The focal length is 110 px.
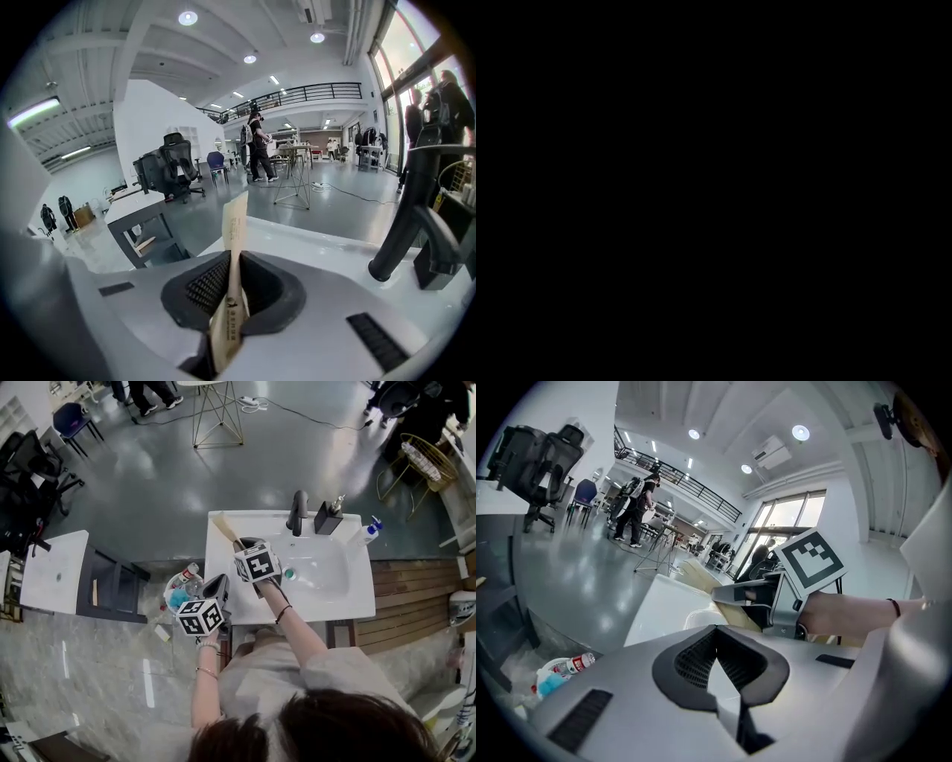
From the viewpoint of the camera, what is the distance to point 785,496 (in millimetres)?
3896

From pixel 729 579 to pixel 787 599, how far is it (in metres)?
4.203

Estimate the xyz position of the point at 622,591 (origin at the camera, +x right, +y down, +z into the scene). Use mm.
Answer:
(-778, 184, 785)

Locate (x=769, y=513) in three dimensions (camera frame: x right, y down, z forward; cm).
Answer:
(241.0, -251.2, 442.7)

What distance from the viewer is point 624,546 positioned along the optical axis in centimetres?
170.1

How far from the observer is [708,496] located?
521.7 centimetres

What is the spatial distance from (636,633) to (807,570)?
0.222 metres

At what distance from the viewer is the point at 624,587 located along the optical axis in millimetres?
844

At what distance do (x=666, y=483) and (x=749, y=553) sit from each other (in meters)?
5.037

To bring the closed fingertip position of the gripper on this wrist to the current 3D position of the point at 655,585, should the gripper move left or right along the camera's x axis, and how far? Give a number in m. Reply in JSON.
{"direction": "left", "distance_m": 0.157}

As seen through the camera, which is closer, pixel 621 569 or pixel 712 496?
pixel 621 569

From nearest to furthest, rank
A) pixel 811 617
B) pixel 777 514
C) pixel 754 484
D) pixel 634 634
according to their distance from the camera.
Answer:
pixel 811 617
pixel 634 634
pixel 777 514
pixel 754 484

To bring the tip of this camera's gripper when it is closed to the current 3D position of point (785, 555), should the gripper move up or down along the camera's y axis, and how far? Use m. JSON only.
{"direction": "up", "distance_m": 0.070}

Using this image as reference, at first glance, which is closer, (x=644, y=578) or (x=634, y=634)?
(x=634, y=634)

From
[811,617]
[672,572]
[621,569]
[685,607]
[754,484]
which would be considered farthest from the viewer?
[754,484]

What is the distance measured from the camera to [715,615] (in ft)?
0.980

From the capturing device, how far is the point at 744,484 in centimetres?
525.5

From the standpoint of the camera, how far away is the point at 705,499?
516.7 cm

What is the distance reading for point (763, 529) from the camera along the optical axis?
4309 millimetres

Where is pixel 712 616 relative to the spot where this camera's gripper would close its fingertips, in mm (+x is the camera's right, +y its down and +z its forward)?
(-14, 70, 177)

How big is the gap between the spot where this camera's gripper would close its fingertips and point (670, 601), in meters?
0.174

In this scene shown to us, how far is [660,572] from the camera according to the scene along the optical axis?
1542 millimetres

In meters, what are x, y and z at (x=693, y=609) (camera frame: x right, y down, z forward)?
(-0.054, 0.096, 0.267)

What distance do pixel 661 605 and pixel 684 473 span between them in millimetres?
6685

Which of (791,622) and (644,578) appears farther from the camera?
(644,578)

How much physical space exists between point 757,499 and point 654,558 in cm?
587.4

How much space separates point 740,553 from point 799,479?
3.901 metres
